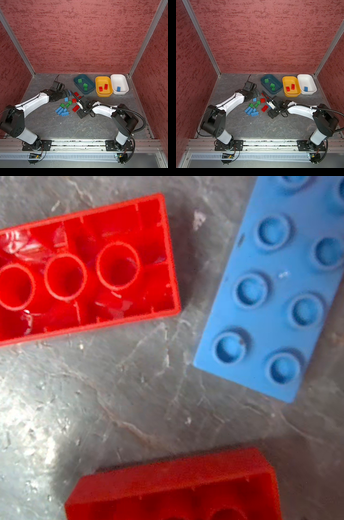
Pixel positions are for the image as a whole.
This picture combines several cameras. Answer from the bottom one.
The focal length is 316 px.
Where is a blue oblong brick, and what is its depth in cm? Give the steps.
Position in the image: (285, 272)
Endpoints: (231, 253), (337, 291)
Size in pixels = sqrt((337 - 231)^2 + (291 - 253)^2) = 113 px
Real size ≈ 3.2 cm
Depth = focal length * real size / size in pixels = 316 * 3.2 / 113 = 8.9 cm
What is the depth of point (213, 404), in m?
0.114
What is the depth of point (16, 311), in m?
0.105
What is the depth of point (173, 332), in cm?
11.4
